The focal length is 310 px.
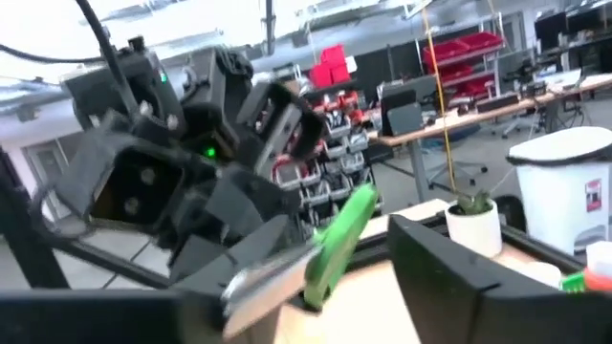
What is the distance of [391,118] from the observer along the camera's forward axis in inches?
81.94

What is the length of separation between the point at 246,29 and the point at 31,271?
177.62 inches

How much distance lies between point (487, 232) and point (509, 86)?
3.319 metres

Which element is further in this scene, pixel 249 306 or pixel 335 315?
pixel 335 315

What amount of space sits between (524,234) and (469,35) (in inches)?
201.85

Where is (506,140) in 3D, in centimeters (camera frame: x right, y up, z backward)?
(234.5, 38.6, -362.8)

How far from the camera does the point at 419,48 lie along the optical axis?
4.752 meters

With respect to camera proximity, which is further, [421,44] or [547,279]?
[421,44]

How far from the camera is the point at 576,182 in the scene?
1483mm

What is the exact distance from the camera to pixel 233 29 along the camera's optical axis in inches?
169.98

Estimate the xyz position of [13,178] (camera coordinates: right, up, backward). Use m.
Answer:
(-0.440, -0.007, -0.457)

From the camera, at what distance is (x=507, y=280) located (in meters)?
0.061

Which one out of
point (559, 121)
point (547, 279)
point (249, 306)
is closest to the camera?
point (249, 306)

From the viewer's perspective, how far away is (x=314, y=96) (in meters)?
2.059

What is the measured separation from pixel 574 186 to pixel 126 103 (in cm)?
191.7

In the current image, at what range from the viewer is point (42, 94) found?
4100mm

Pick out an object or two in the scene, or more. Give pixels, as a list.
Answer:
- green handle [340,238]

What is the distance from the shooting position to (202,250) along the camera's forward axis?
6.22 inches
